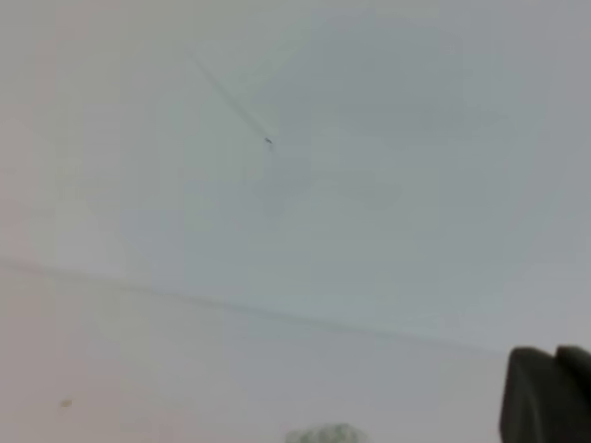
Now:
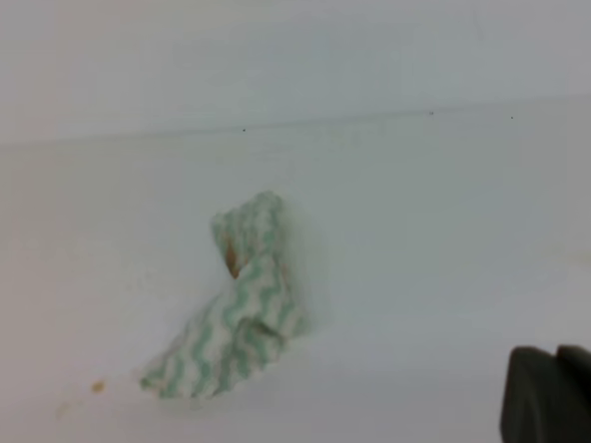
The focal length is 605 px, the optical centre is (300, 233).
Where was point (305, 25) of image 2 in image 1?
[397, 291]
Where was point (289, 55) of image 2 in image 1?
[376, 309]
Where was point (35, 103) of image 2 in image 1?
[145, 294]
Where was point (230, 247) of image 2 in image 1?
out of view
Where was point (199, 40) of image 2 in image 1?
[300, 281]
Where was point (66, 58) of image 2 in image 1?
[183, 268]
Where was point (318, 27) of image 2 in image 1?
[408, 295]
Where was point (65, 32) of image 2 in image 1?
[189, 250]
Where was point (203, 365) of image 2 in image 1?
out of view
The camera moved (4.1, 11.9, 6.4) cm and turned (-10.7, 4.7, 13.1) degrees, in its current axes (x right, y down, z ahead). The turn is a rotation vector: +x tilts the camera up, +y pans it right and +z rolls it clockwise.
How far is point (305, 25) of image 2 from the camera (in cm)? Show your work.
Same point in image 1: (397, 291)
Lens distortion: small
Corrected for the turn = (397, 291) rotated by (10.7, -4.7, -13.1) degrees = (345, 161)
Disparity in y = 161 - 25 = 136 px
Pixels from centre = 161 - 233 = -72 px
Depth = (focal length · move down - pixels from centre · move ahead) / disparity = (605 · 11.9 - (-72) · 6.4) / 136 = (7199.5 - (-460.8)) / 136 = 7660.3 / 136 = 56.3 cm
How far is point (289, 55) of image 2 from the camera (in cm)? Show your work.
Same point in image 1: (376, 309)
Lens distortion: small
Corrected for the turn = (376, 309) rotated by (10.7, -4.7, -13.1) degrees = (328, 183)
Disparity in y = 183 - 55 = 128 px
Pixels from centre = 183 - 233 = -50 px
Depth = (focal length · move down - pixels from centre · move ahead) / disparity = (605 · 11.9 - (-50) · 6.4) / 128 = (7199.5 - (-320)) / 128 = 7519.5 / 128 = 58.7 cm
